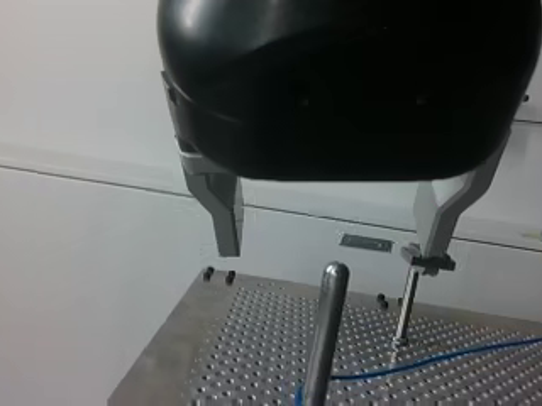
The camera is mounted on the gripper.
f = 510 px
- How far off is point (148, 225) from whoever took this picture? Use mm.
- 1193 mm
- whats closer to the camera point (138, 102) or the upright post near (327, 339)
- The upright post near (327, 339)
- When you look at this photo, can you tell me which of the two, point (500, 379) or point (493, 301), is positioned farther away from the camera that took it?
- Point (493, 301)
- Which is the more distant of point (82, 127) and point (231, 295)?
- Point (82, 127)
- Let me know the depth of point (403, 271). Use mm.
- 1181 mm
